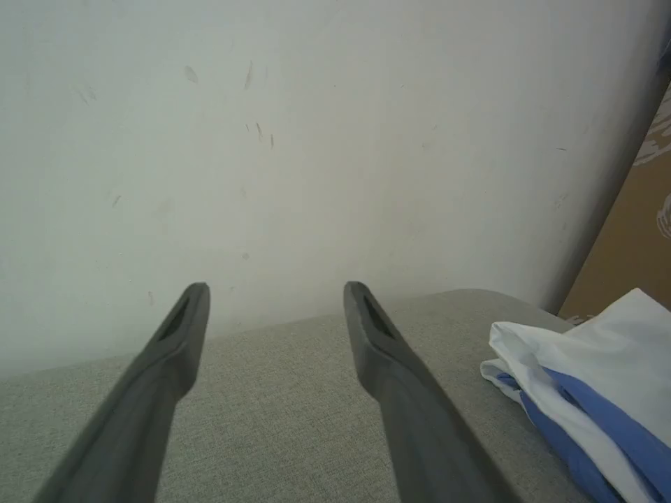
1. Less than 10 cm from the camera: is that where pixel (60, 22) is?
nope
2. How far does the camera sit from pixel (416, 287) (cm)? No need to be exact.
68 cm
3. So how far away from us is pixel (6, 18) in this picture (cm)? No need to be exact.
23 cm
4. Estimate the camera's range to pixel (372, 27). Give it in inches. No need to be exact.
17 in
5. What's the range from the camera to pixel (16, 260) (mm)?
297 mm
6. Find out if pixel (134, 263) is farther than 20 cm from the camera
yep
